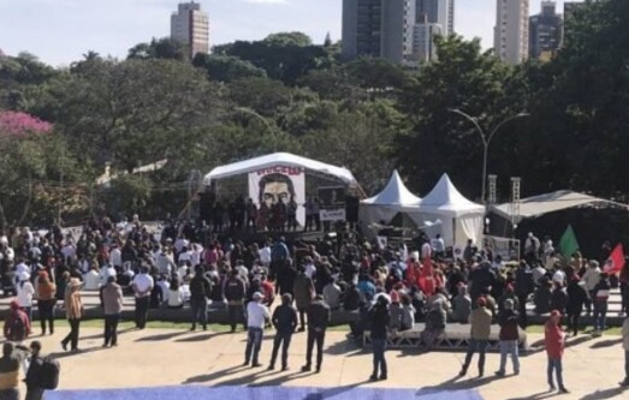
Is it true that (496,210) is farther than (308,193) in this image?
No

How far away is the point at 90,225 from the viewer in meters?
30.2

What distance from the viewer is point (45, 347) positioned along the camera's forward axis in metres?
17.3

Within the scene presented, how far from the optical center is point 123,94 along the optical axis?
49899mm

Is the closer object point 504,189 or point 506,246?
point 506,246

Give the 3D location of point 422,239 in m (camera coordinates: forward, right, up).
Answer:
(27.93, 3.07, -1.13)

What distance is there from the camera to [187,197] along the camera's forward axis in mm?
46033

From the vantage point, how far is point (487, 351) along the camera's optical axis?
17.3 m

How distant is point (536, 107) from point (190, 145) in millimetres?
17322

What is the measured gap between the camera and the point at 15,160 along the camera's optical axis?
126ft

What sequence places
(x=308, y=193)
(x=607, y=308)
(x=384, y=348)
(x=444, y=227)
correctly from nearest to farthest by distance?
(x=384, y=348) → (x=607, y=308) → (x=444, y=227) → (x=308, y=193)

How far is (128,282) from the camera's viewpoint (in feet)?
73.4

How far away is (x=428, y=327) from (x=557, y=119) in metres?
24.3

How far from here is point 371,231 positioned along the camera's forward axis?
3125 centimetres

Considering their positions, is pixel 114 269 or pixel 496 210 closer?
pixel 114 269

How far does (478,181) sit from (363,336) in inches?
1080

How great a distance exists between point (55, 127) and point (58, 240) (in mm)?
23710

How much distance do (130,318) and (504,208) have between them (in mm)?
15083

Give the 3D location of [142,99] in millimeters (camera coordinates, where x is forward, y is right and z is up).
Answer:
(50390, -8882, 5218)

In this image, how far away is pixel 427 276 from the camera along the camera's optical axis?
1992 centimetres

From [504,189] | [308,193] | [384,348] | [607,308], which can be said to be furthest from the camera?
[504,189]

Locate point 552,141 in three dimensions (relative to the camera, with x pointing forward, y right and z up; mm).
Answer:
(40179, 9708, 2405)

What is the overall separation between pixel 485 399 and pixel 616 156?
26728 mm
